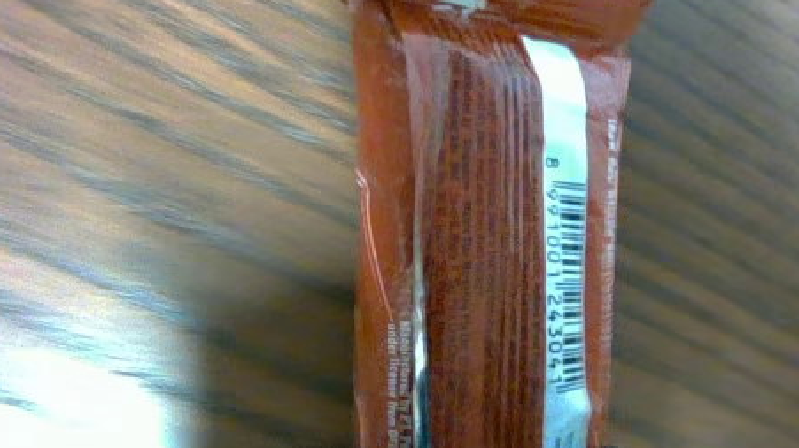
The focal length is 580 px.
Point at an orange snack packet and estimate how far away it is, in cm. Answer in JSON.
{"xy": [491, 59], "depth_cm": 7.7}
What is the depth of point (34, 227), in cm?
8.6
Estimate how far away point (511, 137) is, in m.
0.078
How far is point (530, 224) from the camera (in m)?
0.079
